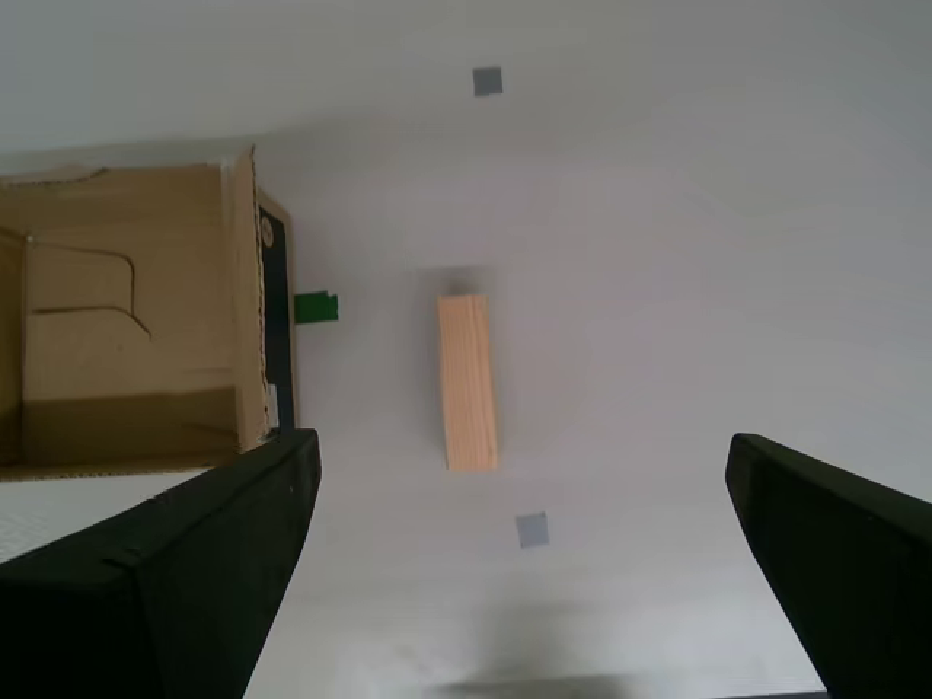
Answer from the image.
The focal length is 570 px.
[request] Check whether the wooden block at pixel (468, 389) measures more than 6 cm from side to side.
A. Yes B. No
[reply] B.
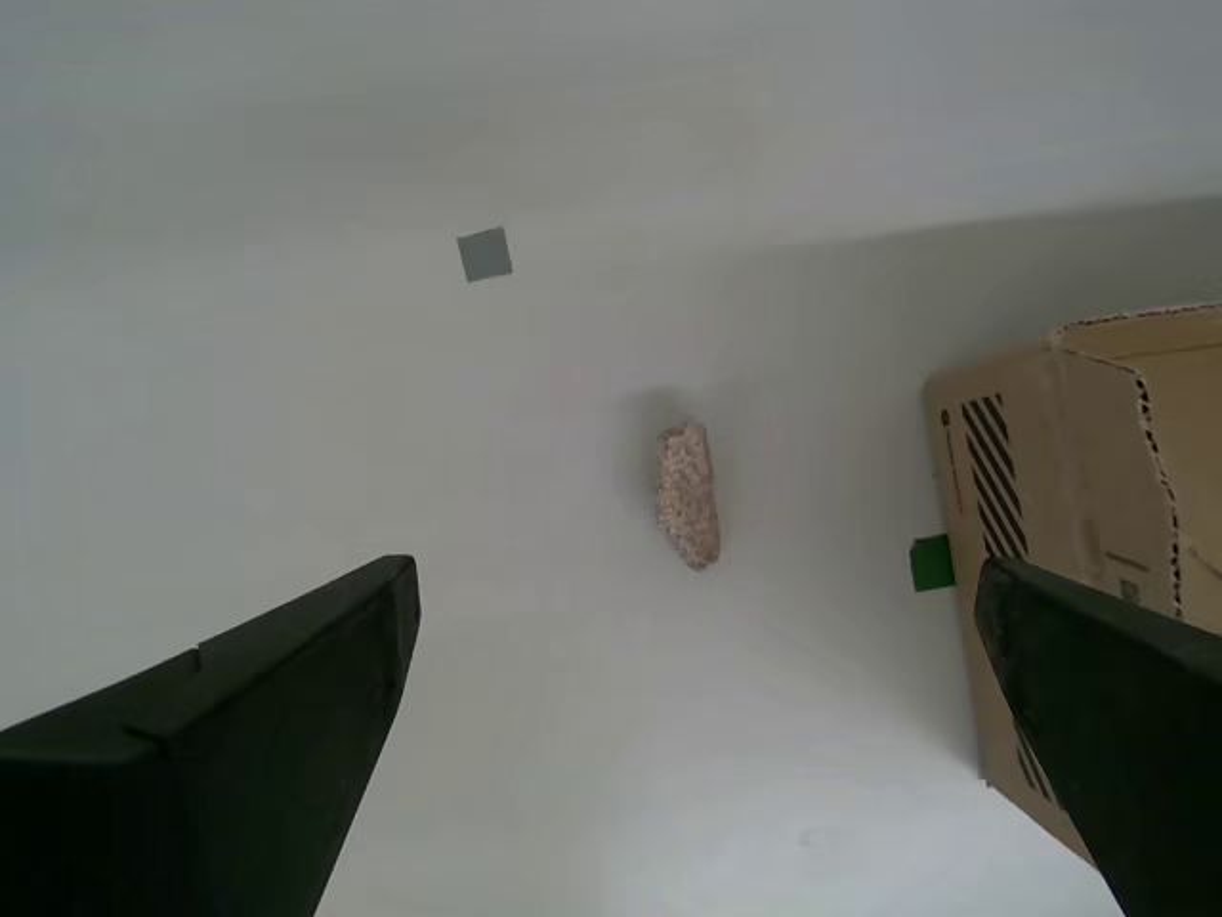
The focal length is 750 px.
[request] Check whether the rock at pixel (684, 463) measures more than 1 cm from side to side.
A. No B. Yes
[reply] B.
